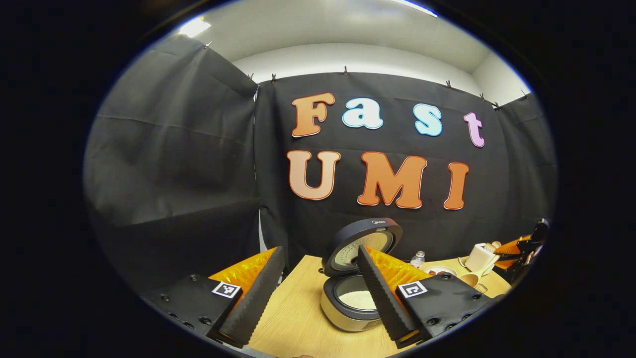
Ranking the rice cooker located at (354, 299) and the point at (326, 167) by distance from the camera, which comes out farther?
point at (326, 167)

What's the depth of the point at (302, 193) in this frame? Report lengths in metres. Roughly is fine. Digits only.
0.92

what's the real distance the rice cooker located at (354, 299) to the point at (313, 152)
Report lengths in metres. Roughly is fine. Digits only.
0.83

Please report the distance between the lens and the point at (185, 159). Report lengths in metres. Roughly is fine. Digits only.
0.48

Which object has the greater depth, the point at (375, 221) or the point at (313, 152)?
point at (313, 152)

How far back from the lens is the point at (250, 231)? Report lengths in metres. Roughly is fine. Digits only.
0.91

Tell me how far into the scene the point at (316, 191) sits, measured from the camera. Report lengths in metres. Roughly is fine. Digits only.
0.89

